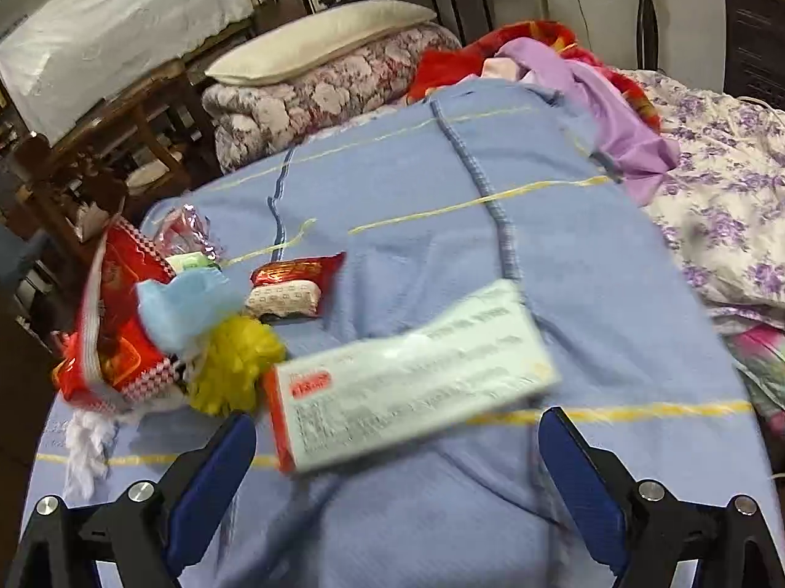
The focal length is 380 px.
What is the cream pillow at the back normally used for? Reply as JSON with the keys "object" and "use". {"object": "pillow", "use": "supporting the head while resting or sleeping"}
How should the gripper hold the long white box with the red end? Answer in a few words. Gently, across its narrow sides, without crushing it.
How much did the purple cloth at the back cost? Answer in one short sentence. I can't tell its price from the photo.
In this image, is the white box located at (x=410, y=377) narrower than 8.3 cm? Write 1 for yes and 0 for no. 1
